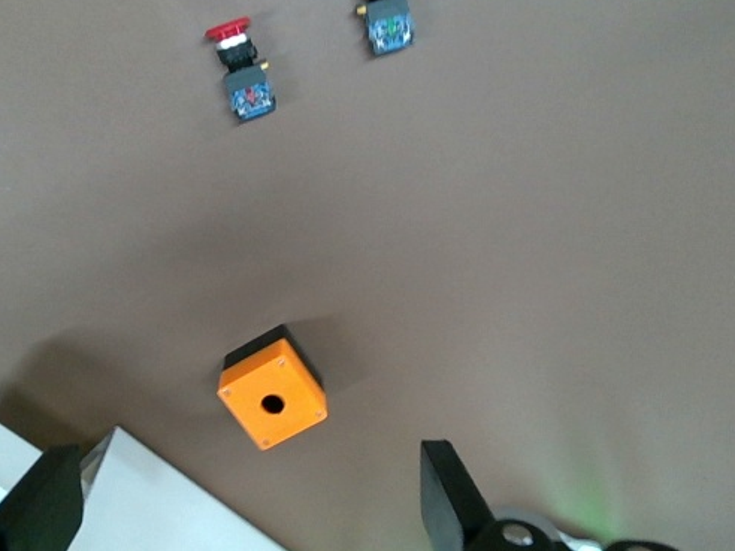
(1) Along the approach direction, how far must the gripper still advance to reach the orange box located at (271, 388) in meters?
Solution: 0.346 metres.
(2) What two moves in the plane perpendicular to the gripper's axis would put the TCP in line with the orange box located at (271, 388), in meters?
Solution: 0.002 metres to the left / 0.113 metres down.
